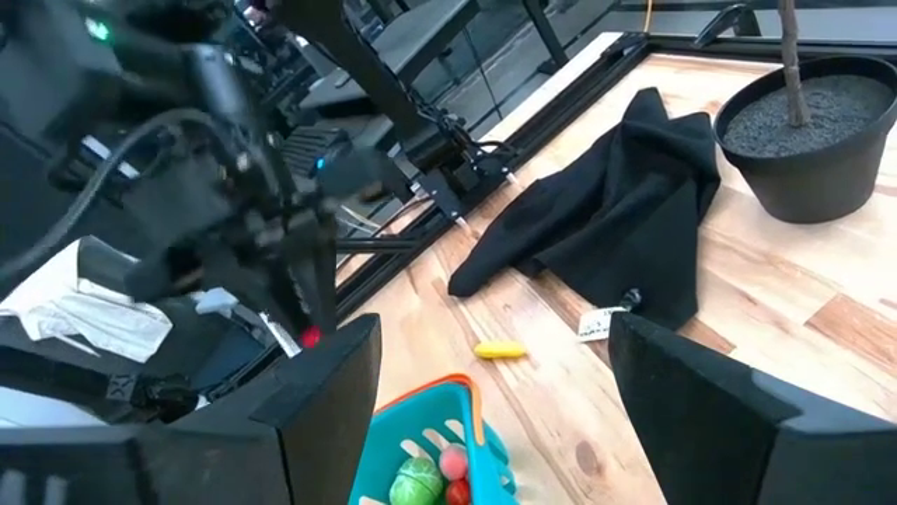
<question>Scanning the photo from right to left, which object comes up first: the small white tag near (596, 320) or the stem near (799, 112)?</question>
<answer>the stem</answer>
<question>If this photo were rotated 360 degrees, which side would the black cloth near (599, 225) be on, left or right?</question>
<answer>right</answer>
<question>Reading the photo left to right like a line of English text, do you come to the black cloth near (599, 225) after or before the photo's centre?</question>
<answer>after</answer>
